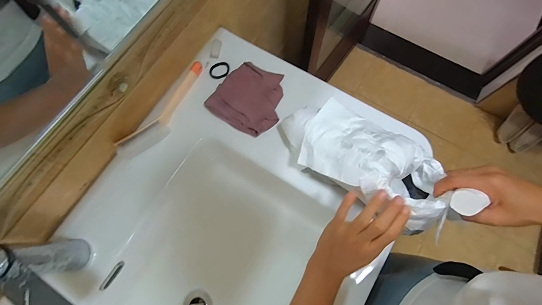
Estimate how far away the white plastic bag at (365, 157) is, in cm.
43.2
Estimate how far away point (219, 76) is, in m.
0.57
